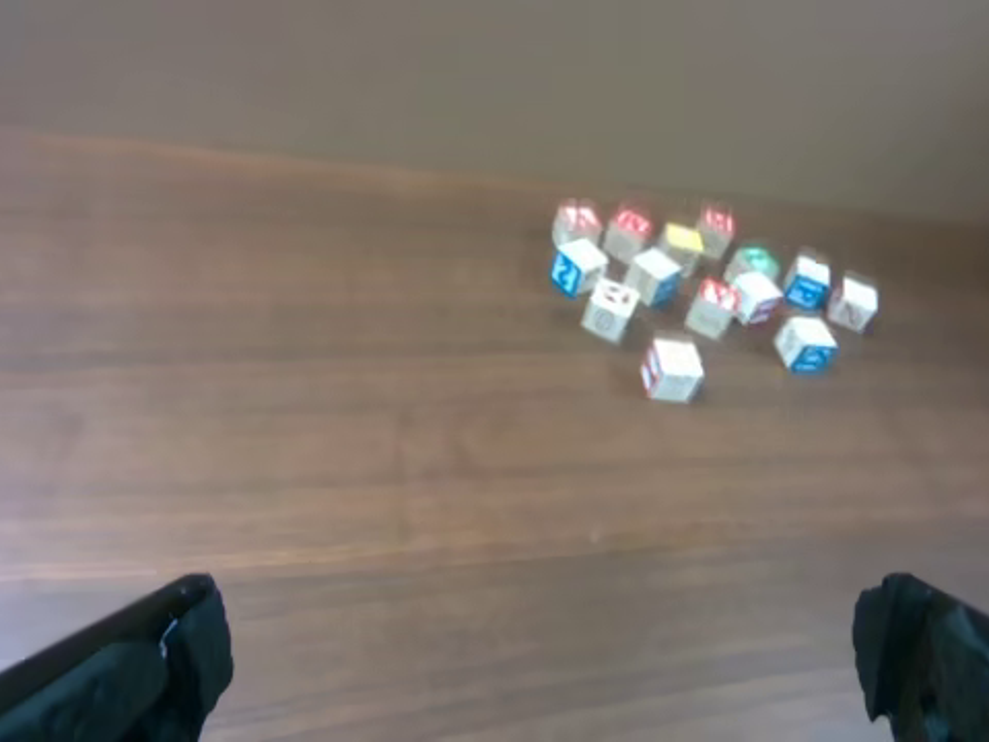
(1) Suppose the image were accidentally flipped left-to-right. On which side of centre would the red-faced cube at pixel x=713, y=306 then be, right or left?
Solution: left
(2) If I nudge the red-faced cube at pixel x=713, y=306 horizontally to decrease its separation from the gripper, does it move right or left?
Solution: left
